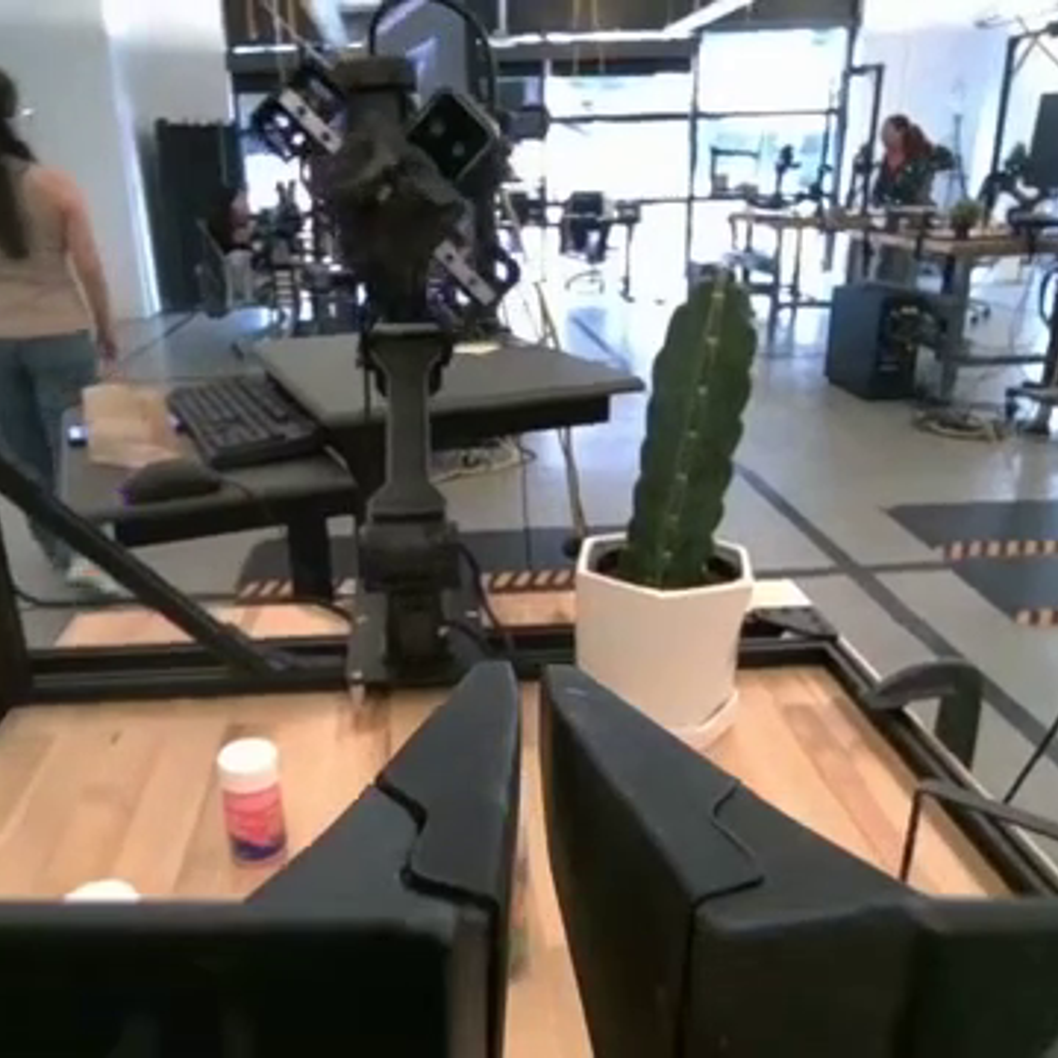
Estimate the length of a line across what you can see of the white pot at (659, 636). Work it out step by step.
True size ≈ 11.9 cm
Edges: (576, 637), (734, 646)
Apparent size = √((734 - 576)² + (646 - 637)²) = 158 px
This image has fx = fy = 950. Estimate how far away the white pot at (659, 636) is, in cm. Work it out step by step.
Distance = focal length · true size / apparent size = 950 · 11.9 / 158 = 71.6 cm
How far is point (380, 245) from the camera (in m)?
0.565
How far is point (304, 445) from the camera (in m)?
1.311
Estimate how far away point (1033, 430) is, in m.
4.520
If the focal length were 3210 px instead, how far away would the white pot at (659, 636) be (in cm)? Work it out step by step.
Distance = focal length · true size / apparent size = 3210 · 11.9 / 158 = 241.8 cm
